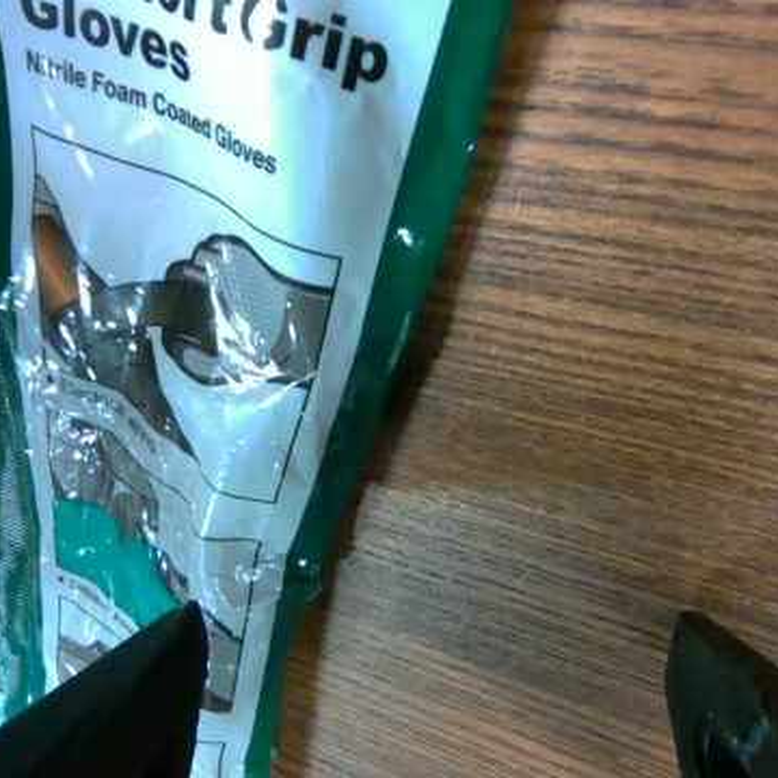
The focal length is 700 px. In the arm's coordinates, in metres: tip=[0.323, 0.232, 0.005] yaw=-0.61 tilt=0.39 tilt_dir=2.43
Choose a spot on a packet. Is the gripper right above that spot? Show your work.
Packet: at (109, 197)
Where the gripper would land: (476, 573)
Gap right in the image ≈ -0.049 m
Gap up in the image ≈ 0.056 m
Image right, in the arm's axes = (cos(yaw), sin(yaw)) = (cos(-0.61), sin(-0.61)) = (0.820, -0.573)
Image up, in the arm's axes = (-sin(yaw), cos(yaw)) = (0.573, 0.820)
Move = gap right × image right + gap up × image up = -0.049 × (0.820, -0.573) + 0.056 × (0.573, 0.820) = (-0.008, 0.074) m
Goal = tip + move = (0.323, 0.232) + (-0.008, 0.074) = (0.315, 0.306) m
Distance to move = √((-0.008)² + 0.074²) = 0.074 m
Lined up (within 0.02 m)? 0.074 ≥ 0.02, so no
